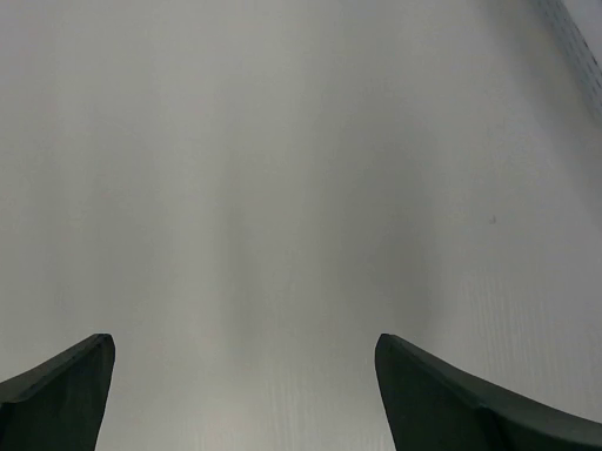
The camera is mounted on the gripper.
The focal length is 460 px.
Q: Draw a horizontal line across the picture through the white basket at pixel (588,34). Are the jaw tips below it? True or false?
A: True.
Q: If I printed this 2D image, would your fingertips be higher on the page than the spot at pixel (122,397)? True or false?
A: True.
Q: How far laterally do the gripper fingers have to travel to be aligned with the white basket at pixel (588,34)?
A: 16.6cm to the right, roughly.
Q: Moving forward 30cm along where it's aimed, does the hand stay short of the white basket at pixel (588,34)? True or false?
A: False.
